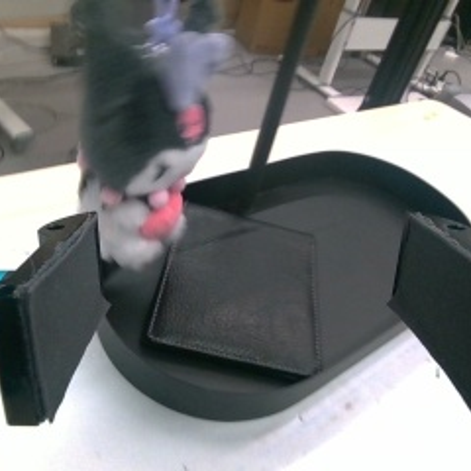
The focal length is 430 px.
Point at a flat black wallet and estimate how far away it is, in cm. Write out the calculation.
Position in the image: (242, 295)
Opposite edges: (165, 272), (312, 306)
Span in pixels = sqrt((312 - 165)^2 + (306 - 272)^2) = 151 px
Real span ≈ 9.0 cm
Depth = focal length * real span / span in pixels = 430 * 9.0 / 151 = 25.6 cm
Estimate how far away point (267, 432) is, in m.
0.21
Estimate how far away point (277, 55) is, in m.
2.52
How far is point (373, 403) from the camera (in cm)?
23.3
